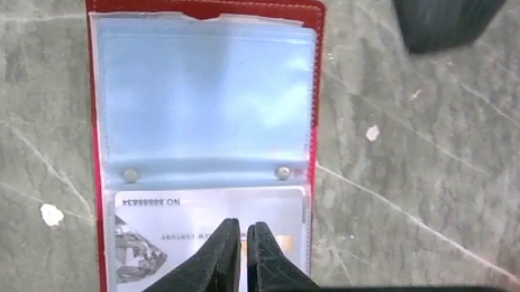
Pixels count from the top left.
in the photo, does the card holder at <206, 78> have to go down or up to get to the white card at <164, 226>? down
Spatially speaking, is the gripper on the right-hand side of the white card? yep
Tell me if the card holder at <206, 78> is on the left or right side of the fingertips as seen in the image. left
